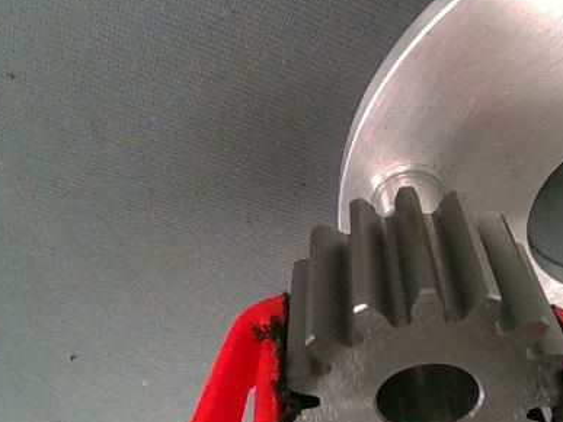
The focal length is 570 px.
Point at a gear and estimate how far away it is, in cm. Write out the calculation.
Location: (428, 347)
Edges: (287, 370), (545, 298)
Apparent span = sqrt((545 - 287)**2 + (370 - 298)**2) = 268 px
True span ~ 3.6 cm
Distance from the camera = focal length * true span / apparent span = 570 * 3.6 / 268 = 7.7 cm
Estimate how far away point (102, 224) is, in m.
0.13
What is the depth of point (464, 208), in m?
0.09
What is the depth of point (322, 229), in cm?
9.3
